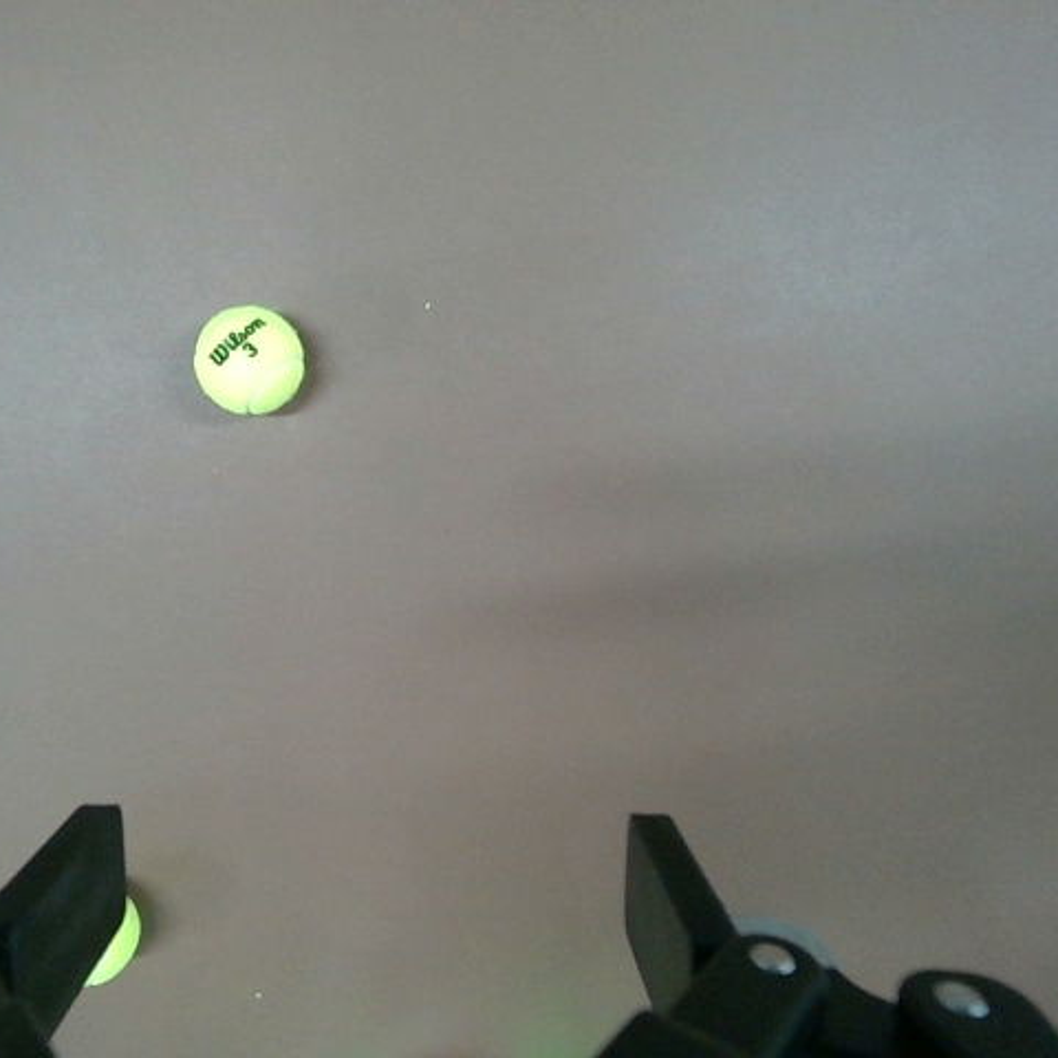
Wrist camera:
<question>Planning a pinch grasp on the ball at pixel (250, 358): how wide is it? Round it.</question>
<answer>Approximately 7 centimetres</answer>
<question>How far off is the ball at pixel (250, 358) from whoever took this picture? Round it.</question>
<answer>Approximately 52 centimetres</answer>
